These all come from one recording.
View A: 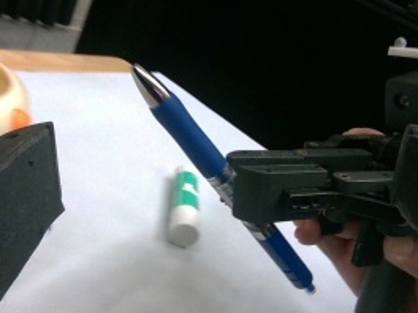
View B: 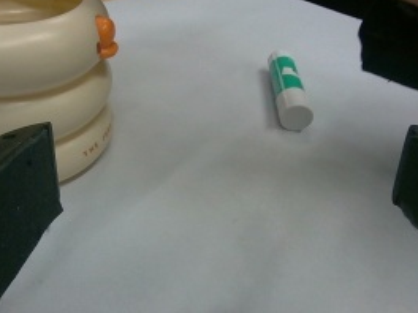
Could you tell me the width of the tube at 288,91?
2.4cm
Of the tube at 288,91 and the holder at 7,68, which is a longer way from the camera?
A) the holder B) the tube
B
